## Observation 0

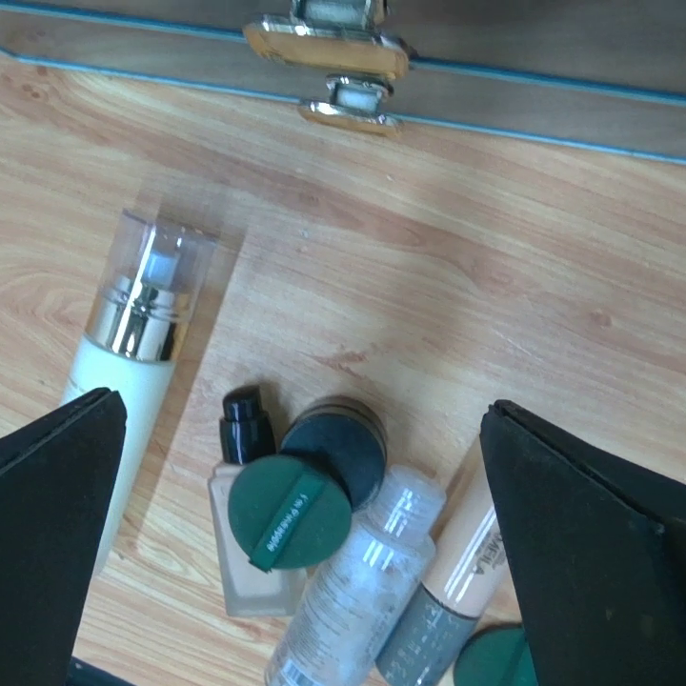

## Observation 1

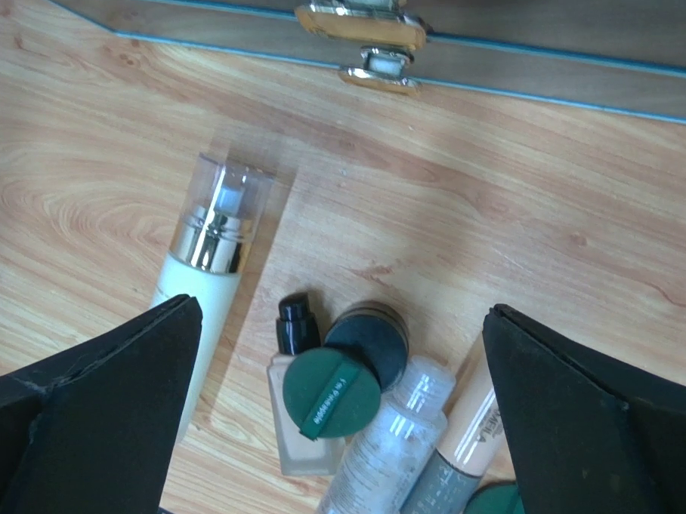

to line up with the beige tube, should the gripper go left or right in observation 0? right
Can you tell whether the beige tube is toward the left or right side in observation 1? right
